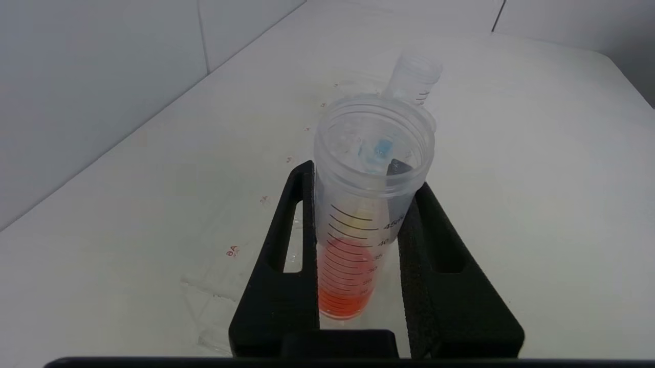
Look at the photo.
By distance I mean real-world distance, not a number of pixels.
The Euclidean distance from pixel (607, 140) to pixel (268, 42) measures 0.491 m.
The Euclidean distance from pixel (425, 204) to pixel (454, 293) measures 0.034 m.
The Euclidean distance from pixel (379, 203) to pixel (67, 302) measures 0.226 m.
Of pixel (268, 42) and pixel (454, 293), the one with the larger depth is pixel (268, 42).
Of pixel (67, 302) and pixel (425, 204), the more remote from the camera is pixel (67, 302).
